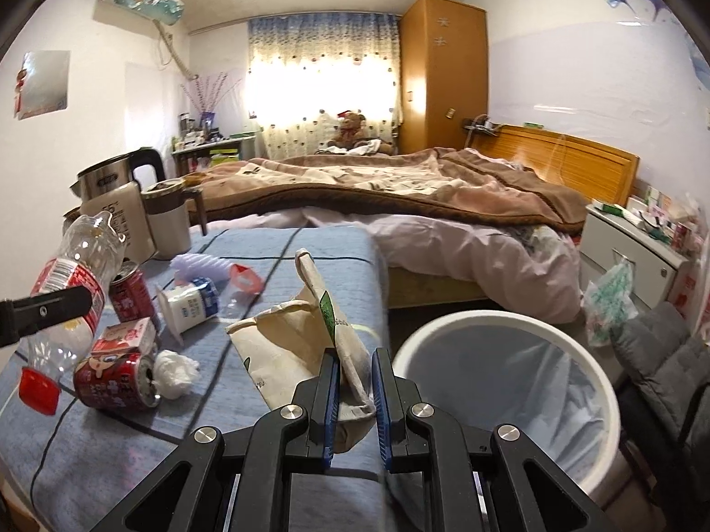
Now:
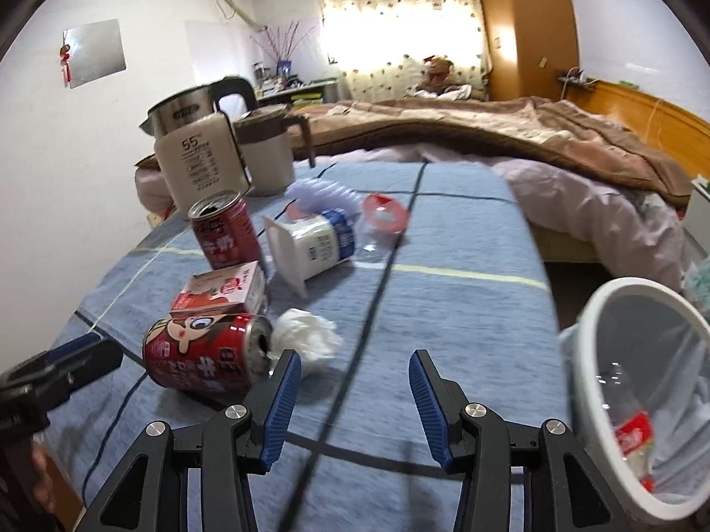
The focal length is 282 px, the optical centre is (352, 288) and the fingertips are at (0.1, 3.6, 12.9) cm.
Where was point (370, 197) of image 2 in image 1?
[234, 267]
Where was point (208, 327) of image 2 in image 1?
[114, 361]
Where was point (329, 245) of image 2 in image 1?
[197, 306]
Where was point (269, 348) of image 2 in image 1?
[153, 377]
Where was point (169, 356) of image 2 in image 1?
[90, 380]
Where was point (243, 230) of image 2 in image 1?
[140, 293]
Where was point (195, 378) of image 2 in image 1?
[106, 396]
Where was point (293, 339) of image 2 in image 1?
[165, 370]
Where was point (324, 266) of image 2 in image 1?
[195, 322]
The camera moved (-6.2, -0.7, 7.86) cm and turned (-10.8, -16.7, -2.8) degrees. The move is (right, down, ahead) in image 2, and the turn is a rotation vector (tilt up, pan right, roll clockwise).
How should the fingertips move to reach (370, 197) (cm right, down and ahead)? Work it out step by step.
Same point in image 1: (234, 267)
Lens distortion: too large to triangulate
Depth: about 25.4 cm
Right of the camera: about 1.7 cm
Down from the camera: about -8.5 cm
From the fingertips = (right, down, depth) - fingertips = (1.7, -8.5, 25.4) - (0.1, 3.6, 12.9) = (1.6, -12.1, 12.5) cm
Between the fingers? no
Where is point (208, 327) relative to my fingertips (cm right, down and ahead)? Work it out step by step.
Same point in image 1: (114, 361)
Lens distortion: too large to triangulate
Depth: about 14.7 cm
Right of the camera: about -8.4 cm
Down from the camera: about 2.3 cm
From the fingertips = (right, down, depth) - fingertips = (-8.4, 2.3, 14.7) - (0.1, 3.6, 12.9) = (-8.5, -1.3, 1.8) cm
Between the fingers? no
